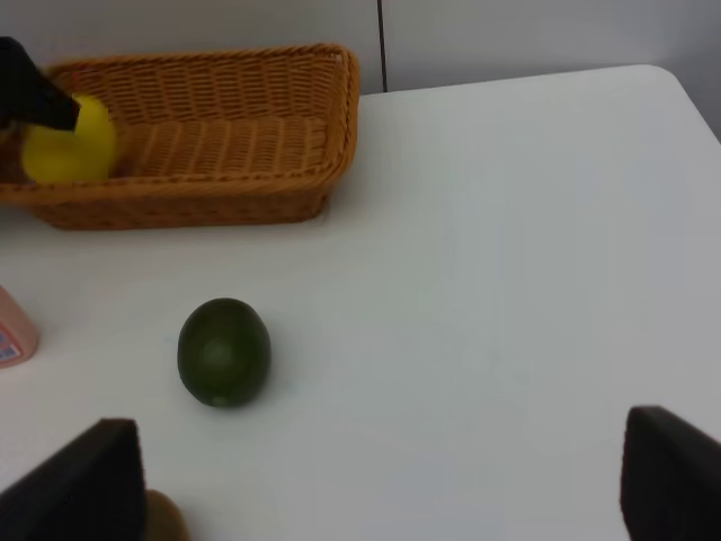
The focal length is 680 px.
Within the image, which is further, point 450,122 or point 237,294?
point 450,122

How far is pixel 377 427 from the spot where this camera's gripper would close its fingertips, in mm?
305

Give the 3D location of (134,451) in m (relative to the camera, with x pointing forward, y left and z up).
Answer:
(0.117, 0.038, -0.030)

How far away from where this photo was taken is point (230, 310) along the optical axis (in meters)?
0.432

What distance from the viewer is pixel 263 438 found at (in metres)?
0.420

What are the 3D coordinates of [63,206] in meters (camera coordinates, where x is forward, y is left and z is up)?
(0.525, 0.226, 0.052)

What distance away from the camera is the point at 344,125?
532 mm

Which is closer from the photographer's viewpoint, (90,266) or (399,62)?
(90,266)

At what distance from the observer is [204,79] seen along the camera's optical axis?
24.59 inches

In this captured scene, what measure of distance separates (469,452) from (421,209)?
21.8 cm

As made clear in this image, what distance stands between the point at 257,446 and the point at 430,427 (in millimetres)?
107

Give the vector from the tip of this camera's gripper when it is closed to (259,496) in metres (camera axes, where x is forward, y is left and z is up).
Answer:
(0.275, 0.062, -0.097)

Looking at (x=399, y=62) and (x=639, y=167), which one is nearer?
(x=639, y=167)

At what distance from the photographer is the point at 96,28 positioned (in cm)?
63.3

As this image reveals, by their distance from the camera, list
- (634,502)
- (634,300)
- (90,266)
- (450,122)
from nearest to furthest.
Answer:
(634,502) → (634,300) → (90,266) → (450,122)

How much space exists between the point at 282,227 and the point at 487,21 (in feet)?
0.926

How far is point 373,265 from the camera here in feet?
1.679

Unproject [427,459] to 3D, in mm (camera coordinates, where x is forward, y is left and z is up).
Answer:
(400, -41, -108)

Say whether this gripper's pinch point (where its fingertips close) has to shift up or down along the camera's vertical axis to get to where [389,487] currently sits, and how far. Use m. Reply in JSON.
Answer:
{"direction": "down", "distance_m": 0.091}

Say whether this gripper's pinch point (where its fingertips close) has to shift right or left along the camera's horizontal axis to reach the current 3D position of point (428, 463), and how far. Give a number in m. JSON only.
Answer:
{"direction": "right", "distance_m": 0.037}

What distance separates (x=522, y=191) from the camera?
1.812 ft

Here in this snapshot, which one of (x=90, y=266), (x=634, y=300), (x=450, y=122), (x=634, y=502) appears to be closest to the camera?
(x=634, y=502)

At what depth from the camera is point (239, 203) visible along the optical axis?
52.2 cm

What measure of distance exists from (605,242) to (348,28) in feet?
1.025

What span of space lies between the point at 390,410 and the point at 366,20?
1.256 ft

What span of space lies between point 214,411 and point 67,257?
0.208 metres

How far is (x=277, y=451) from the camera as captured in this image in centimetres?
41.3
